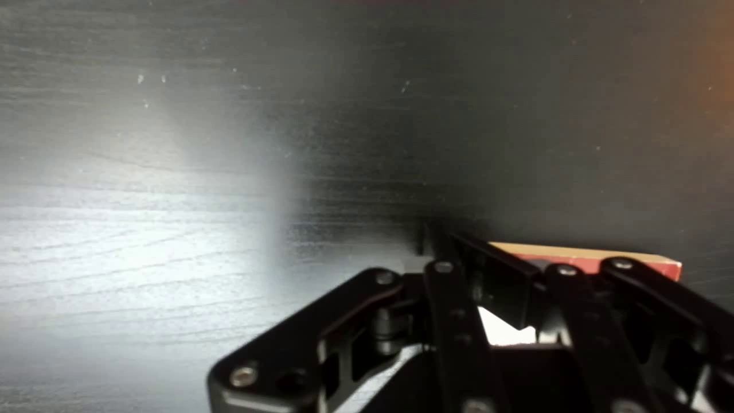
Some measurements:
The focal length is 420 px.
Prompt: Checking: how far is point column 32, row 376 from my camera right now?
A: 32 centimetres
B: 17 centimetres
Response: B

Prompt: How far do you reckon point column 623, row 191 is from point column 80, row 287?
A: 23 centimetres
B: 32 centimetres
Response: A

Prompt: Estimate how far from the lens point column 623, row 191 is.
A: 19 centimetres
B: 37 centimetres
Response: A

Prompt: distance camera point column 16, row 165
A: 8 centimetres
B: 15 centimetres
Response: B

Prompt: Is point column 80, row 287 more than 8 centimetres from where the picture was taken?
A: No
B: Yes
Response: B

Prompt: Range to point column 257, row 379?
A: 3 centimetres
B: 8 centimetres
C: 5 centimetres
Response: B

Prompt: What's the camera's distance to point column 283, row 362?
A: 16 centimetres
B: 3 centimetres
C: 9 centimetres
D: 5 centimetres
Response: C

